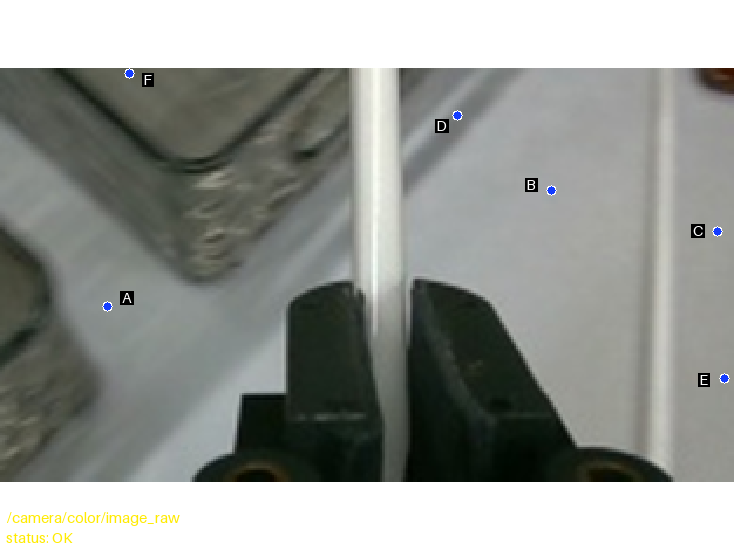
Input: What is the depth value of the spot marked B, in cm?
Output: 26.3 cm.
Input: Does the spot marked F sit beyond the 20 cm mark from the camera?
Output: Yes.
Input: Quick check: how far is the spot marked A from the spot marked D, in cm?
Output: 12.5 cm.
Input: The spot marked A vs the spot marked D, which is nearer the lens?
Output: The spot marked A.
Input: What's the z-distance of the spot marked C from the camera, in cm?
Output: 26.7 cm.
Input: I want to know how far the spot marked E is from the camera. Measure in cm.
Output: 25.1 cm.
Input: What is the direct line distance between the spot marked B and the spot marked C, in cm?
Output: 5.5 cm.
